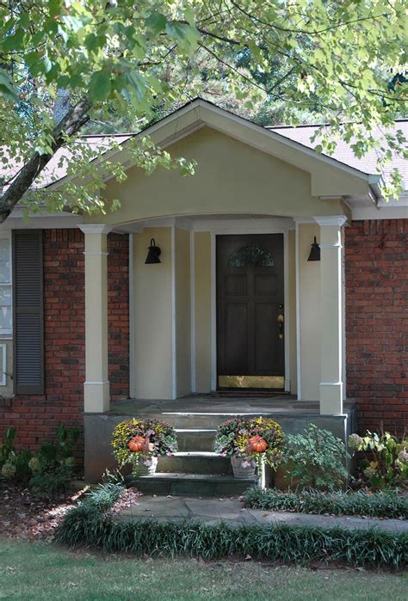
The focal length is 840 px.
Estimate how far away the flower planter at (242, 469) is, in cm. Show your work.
Edge pixels: (231, 466), (255, 466)
Real size ≈ 26.0 cm
Apparent size = 255 − 231 = 24 px
Distance from the camera = focal length × real size ÷ apparent size = 840 × 26.0 ÷ 24 = 910.0 cm
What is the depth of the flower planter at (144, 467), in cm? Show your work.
Edge pixels: (133, 468), (157, 468)
Real size ≈ 25.5 cm
Apparent size = 157 − 133 = 24 px
Distance from the camera = focal length × real size ÷ apparent size = 840 × 25.5 ÷ 24 = 892.5 cm
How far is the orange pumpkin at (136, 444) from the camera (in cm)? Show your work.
Edge pixels: (127, 444), (147, 444)
Real size ≈ 21.6 cm
Apparent size = 147 − 127 = 20 px
Distance from the camera = focal length × real size ÷ apparent size = 840 × 21.6 ÷ 20 = 907.2 cm
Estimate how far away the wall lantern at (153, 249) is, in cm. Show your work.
Edge pixels: (153, 238), (147, 264)
Real size ≈ 36.6 cm
Apparent size = √((153 − 147)² + (264 − 238)²) = 27 px
Distance from the camera = focal length × real size ÷ apparent size = 840 × 36.6 ÷ 27 = 1138.7 cm
